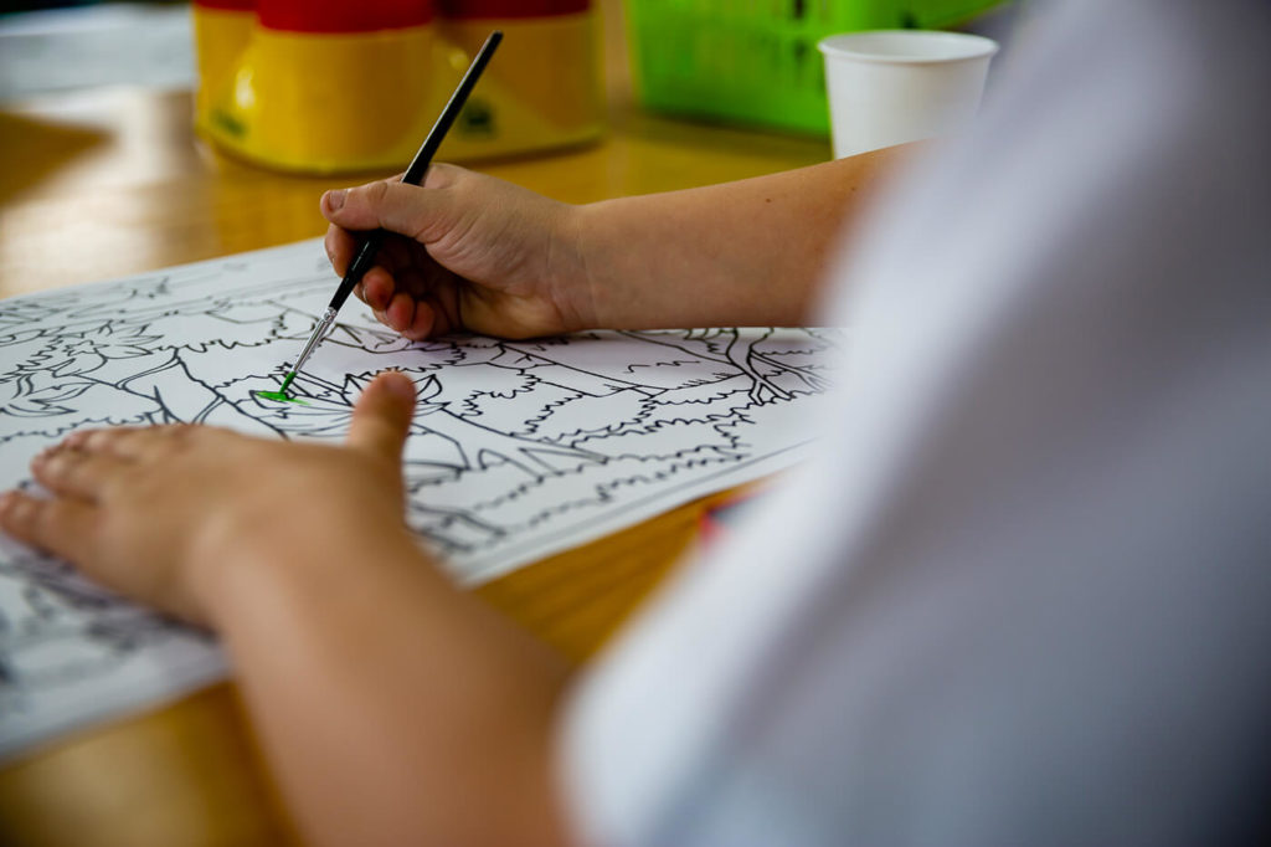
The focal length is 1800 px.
- Estimate the distance between the camera and the white paper cup.
- Approx. 736 millimeters
